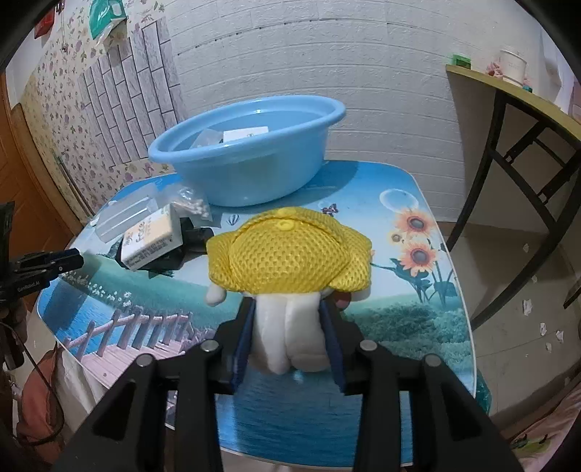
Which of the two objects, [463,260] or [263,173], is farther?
[463,260]

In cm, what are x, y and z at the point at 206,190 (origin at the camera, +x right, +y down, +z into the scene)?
(-8.7, -5.8, 22.1)

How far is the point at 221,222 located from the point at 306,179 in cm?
10.8

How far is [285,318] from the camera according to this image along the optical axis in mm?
109

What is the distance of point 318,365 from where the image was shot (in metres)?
0.111

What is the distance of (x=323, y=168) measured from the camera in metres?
0.304

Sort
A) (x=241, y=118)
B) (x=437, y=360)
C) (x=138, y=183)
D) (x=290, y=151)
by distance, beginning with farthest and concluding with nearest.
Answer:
(x=138, y=183)
(x=241, y=118)
(x=290, y=151)
(x=437, y=360)

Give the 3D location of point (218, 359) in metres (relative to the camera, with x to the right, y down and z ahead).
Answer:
(-0.026, 0.042, 0.071)

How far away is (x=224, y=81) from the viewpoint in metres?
0.568

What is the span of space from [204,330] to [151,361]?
3.81 inches

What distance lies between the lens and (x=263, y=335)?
0.349 ft

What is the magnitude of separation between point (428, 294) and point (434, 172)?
29.60 inches

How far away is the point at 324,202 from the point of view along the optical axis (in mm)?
247

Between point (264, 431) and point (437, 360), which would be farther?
point (264, 431)

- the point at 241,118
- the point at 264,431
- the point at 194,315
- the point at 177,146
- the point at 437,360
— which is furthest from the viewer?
the point at 241,118

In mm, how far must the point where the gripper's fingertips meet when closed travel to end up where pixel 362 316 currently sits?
58

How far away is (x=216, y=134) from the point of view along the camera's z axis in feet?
0.684

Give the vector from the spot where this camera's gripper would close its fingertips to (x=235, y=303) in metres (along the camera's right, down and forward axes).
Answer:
(-0.042, 0.009, 0.039)

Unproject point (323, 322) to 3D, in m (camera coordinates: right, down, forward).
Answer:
(0.017, 0.038, 0.103)

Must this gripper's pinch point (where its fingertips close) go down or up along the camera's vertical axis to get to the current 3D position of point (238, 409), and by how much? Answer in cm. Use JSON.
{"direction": "down", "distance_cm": 6.8}

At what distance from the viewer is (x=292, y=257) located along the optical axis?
0.115 meters

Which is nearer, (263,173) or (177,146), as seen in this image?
(263,173)

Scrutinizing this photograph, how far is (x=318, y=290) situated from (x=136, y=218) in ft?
0.918

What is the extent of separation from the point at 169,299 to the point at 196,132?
26.9cm

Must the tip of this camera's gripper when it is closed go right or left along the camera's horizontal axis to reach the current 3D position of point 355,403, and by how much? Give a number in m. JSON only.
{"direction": "right", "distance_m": 0.040}

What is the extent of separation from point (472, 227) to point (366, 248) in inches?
42.07

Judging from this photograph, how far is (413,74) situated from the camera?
0.444 m
